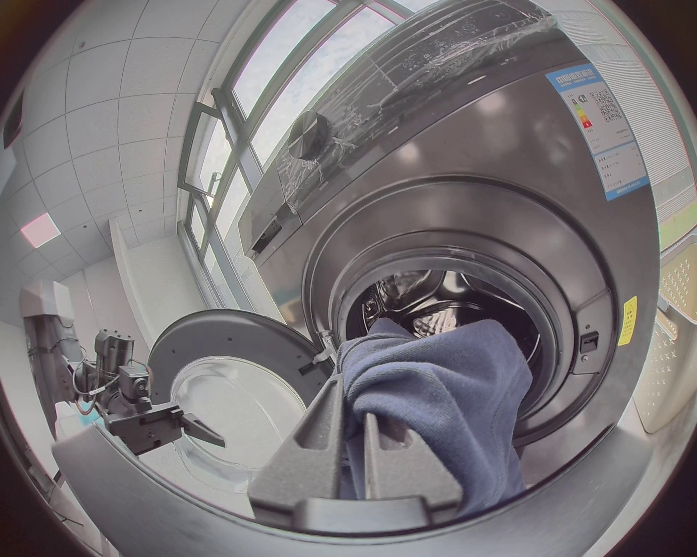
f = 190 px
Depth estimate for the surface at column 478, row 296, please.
16.5 in
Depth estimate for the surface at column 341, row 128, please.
6.4 in
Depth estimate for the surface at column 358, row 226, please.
8.5 in
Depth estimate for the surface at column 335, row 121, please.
6.5 in
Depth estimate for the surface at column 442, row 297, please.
18.8 in
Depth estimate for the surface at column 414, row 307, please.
21.5 in
